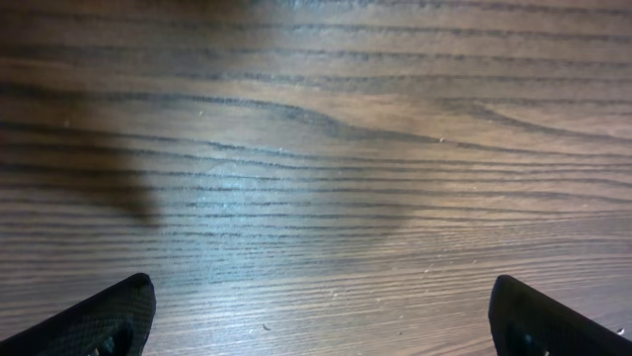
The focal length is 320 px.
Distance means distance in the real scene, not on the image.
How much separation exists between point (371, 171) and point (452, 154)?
1.28 inches

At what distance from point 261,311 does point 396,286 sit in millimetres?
67

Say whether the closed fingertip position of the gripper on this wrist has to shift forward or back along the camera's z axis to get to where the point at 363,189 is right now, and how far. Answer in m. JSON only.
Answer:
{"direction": "forward", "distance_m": 0.024}

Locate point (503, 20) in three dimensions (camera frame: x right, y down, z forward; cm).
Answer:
(5.6, -4.8, 9.6)

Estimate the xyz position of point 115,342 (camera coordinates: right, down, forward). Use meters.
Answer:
(-0.053, 0.043, 0.084)

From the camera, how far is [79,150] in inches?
3.42

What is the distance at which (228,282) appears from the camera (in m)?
0.13

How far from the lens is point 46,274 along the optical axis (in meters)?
0.11

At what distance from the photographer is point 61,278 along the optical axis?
108mm

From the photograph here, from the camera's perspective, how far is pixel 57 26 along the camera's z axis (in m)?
0.07

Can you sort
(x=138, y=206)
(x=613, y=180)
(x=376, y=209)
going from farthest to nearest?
(x=613, y=180)
(x=376, y=209)
(x=138, y=206)

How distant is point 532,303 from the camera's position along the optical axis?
2.83 inches

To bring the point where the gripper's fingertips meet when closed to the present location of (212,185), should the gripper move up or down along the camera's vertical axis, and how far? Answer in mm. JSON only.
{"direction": "up", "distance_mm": 32}

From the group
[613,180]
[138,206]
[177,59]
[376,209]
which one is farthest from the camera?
[613,180]

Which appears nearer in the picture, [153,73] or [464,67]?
[153,73]

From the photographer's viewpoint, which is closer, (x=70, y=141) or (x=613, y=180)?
(x=70, y=141)

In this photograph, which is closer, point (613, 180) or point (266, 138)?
point (266, 138)

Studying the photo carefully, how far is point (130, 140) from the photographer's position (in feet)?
0.29

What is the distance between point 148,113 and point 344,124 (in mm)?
56

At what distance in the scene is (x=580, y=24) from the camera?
103mm

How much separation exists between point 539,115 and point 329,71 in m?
0.09

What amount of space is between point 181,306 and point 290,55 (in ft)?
0.35

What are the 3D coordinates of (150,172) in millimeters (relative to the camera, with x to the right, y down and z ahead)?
(-50, -2, 95)

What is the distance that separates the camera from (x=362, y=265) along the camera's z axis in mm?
145

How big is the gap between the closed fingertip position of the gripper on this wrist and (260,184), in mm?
39

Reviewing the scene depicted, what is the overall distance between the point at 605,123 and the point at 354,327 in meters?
0.15

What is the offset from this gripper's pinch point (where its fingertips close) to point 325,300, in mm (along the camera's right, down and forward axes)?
(5, 24, 57)
